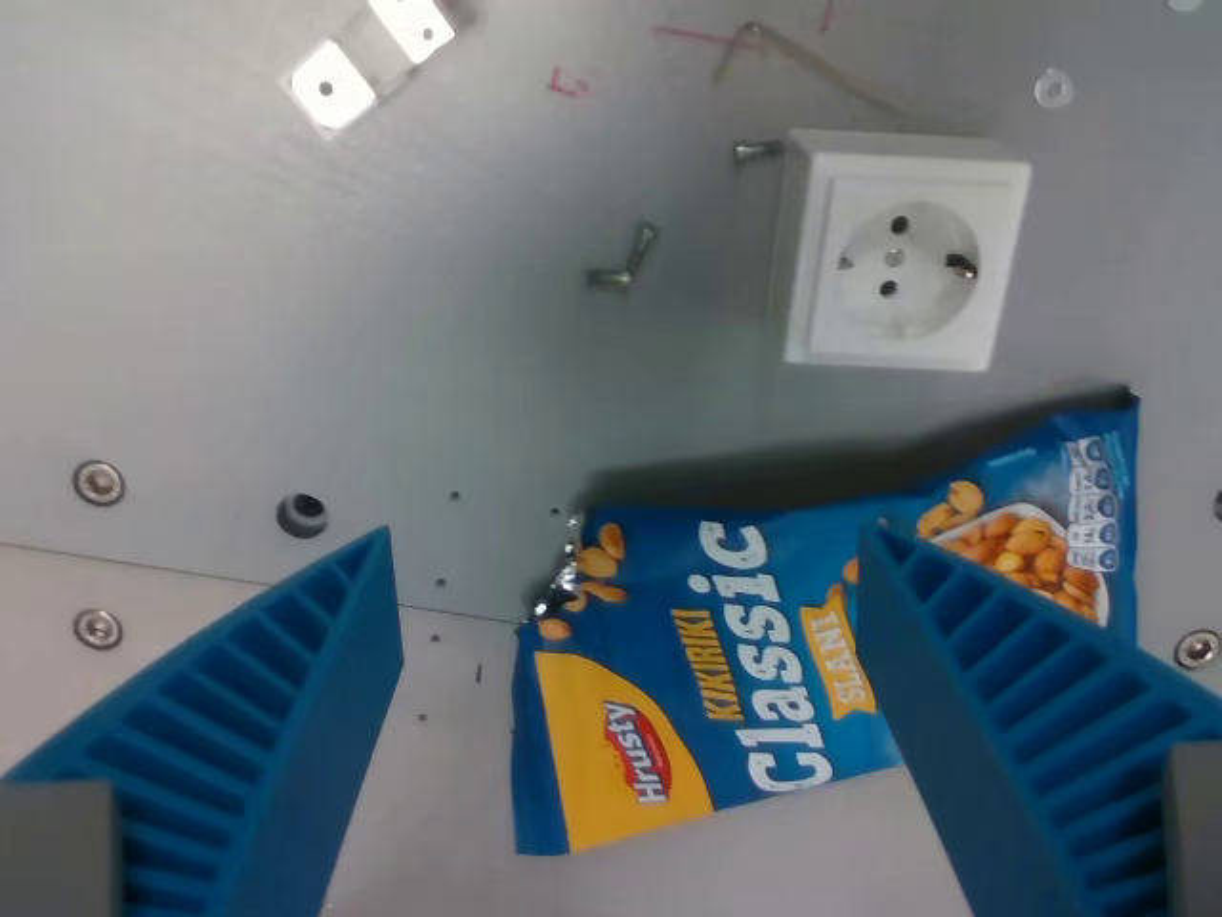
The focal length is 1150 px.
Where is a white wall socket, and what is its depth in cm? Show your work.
Pixel: (898, 234)
Edge pixels: (776, 244), (1013, 257)
Apparent size = √((1013 - 776)² + (257 - 244)²) = 237 px
True size ≈ 6.9 cm
Distance from the camera = focal length · true size / apparent size = 1150 · 6.9 / 237 = 33.5 cm
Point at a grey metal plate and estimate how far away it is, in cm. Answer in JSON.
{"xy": [256, 310], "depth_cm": 38.8}
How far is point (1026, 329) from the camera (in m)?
0.393
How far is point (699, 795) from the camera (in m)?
0.426
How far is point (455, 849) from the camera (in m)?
0.482
